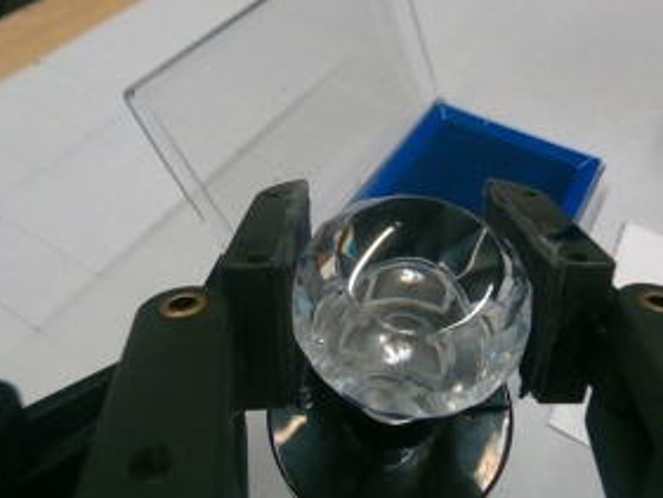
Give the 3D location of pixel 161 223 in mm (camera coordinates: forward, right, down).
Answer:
(236, -76, -12)

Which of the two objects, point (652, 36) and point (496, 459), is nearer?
point (496, 459)

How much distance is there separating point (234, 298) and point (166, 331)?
12mm

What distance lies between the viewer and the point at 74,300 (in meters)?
0.213

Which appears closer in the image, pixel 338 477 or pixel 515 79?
pixel 338 477

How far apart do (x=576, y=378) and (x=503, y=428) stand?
0.069 ft

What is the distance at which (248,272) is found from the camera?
8.0cm

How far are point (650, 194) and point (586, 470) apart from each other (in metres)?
0.139

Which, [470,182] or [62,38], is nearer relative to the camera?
[470,182]

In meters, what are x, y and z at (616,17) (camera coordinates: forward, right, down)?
(0.325, 0.188, -0.153)

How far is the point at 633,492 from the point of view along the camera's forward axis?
6.4 cm

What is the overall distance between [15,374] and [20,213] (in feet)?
0.275

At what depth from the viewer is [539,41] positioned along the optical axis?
0.313 metres

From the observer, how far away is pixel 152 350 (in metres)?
0.069

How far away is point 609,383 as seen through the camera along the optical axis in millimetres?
74

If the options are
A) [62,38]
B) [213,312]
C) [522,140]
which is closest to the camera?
[213,312]

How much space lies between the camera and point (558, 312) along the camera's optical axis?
0.079 metres

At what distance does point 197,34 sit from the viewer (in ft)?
1.094

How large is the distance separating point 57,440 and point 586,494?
155 mm

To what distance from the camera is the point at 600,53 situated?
0.989 ft

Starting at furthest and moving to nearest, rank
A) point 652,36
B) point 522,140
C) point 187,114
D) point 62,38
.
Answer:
point 62,38 → point 652,36 → point 522,140 → point 187,114

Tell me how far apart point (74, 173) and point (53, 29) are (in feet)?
0.577

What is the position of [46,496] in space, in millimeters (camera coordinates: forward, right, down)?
(64, -35, 30)
